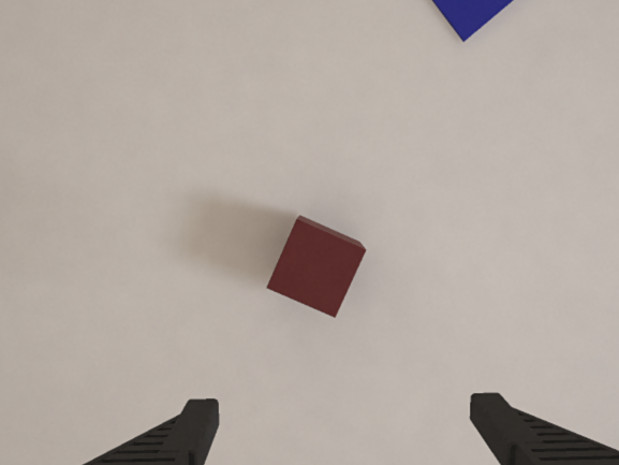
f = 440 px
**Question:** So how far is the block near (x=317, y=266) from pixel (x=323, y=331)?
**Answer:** I get 5.7 cm.

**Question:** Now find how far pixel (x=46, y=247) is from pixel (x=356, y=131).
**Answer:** I'd say 18.3 cm.

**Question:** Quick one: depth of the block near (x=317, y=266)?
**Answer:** Approximately 21.1 cm.

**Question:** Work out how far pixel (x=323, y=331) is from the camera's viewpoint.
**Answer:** 25.1 cm or so.

